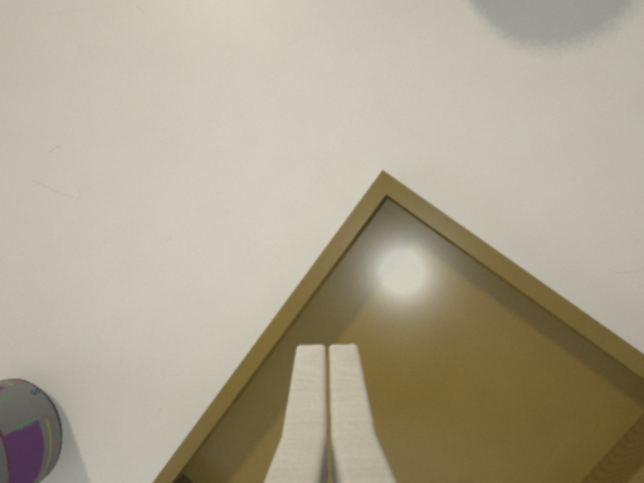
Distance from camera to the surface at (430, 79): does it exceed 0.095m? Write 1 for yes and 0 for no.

1

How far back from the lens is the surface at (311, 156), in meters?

0.173m.

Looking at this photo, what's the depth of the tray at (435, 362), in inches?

6.3in.

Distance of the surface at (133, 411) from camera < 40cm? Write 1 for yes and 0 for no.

1

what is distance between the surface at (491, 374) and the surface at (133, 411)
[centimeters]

16.0cm.

